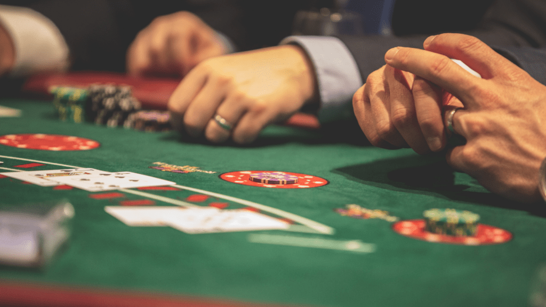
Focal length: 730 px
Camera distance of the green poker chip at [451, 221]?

approximately 523 mm

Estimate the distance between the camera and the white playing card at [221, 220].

approximately 522 mm

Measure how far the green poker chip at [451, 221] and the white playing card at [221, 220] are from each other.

approximately 165 mm

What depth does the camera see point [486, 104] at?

approximately 638 mm

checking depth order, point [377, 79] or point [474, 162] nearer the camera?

point [474, 162]

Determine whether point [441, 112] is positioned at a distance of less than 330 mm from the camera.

nope

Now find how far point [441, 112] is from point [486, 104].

approximately 59 mm

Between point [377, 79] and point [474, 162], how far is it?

approximately 162 mm

